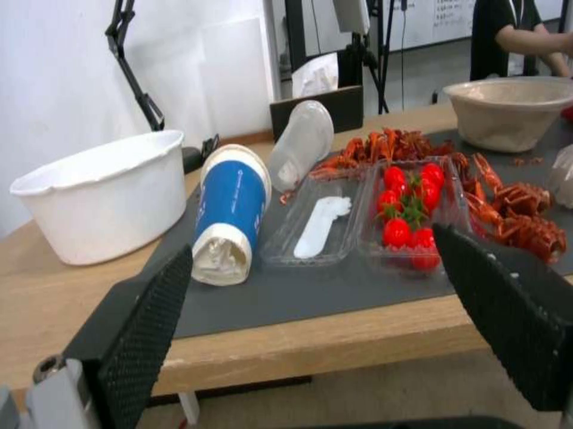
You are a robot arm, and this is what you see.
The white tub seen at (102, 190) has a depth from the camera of 0.352 m.
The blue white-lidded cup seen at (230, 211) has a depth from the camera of 0.298 m.
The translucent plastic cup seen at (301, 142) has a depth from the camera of 0.497 m.
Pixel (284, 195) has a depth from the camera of 0.464 m.
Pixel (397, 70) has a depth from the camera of 2.597 m.
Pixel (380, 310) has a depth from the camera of 0.242 m.
